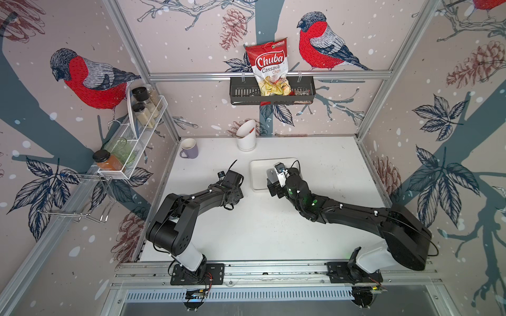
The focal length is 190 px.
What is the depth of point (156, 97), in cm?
87.9
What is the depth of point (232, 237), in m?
0.834
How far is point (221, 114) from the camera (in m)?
1.161
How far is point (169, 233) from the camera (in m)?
0.457
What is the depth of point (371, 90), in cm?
106.0
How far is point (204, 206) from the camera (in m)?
0.563
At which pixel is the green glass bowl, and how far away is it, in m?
(118, 147), 0.715 m
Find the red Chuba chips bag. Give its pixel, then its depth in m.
(269, 62), 0.809 m
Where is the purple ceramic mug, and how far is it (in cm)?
(189, 148), 103.6 cm
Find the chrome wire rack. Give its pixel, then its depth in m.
(106, 220), 0.620 m
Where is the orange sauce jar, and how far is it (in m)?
(104, 159), 0.595 m
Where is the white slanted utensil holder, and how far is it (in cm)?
(246, 135), 105.9 cm
